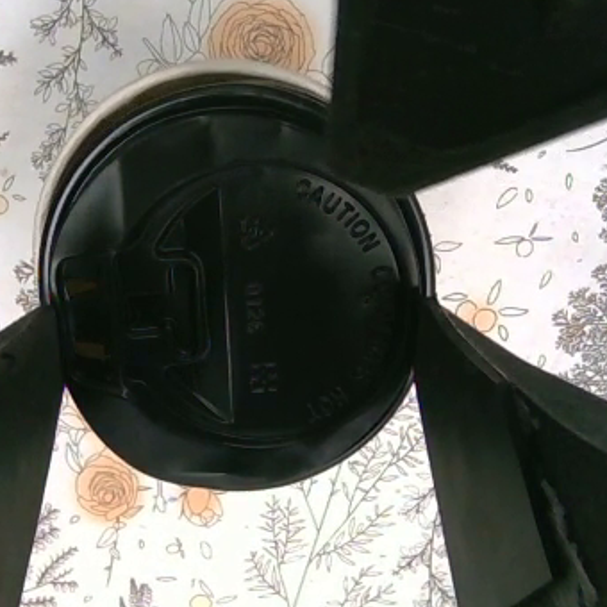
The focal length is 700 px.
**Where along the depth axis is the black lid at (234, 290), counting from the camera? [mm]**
143 millimetres.

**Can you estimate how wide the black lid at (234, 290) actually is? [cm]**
roughly 8 centimetres

